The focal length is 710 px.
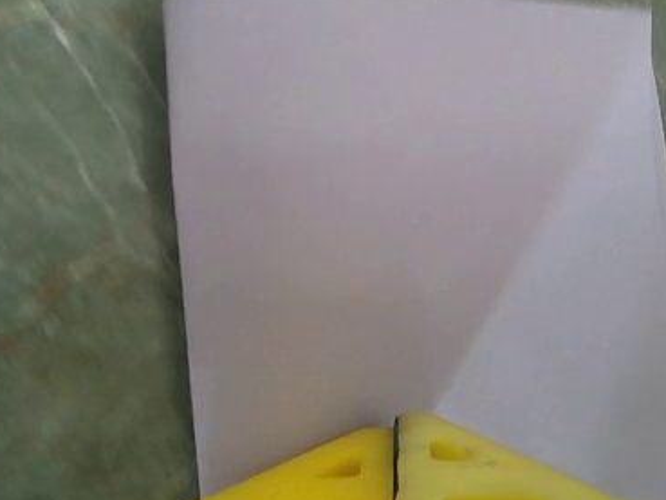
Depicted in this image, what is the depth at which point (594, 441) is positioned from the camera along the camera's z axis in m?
0.118

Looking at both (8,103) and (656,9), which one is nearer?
(8,103)

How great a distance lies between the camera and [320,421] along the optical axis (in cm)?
9.6

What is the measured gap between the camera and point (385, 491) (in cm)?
7.3

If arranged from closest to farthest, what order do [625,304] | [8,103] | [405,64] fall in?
[8,103], [405,64], [625,304]

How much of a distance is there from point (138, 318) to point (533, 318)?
2.42 inches

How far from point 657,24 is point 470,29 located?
5.2 cm

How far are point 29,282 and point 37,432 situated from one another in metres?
0.016

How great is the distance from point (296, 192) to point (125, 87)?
0.98 inches

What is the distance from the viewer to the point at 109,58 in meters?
0.086

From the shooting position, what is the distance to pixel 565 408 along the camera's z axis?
115 mm

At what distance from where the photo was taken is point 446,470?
76 mm

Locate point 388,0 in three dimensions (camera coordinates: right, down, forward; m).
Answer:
(0.008, -0.038, 0.104)

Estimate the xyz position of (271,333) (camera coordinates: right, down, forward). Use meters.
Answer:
(-0.008, 0.010, 0.093)

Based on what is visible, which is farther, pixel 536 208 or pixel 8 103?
pixel 536 208

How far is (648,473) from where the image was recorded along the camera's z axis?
0.124 m

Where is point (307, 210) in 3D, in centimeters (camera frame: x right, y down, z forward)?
(-0.3, -0.5, 9.6)

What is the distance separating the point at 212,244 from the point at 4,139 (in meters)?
0.026

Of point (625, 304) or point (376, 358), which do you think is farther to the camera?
point (625, 304)

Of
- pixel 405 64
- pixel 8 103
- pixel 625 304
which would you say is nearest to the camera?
pixel 8 103

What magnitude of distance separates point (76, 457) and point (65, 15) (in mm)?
50

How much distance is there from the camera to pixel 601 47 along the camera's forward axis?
12.7 cm

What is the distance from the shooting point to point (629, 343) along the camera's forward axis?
12.4 centimetres
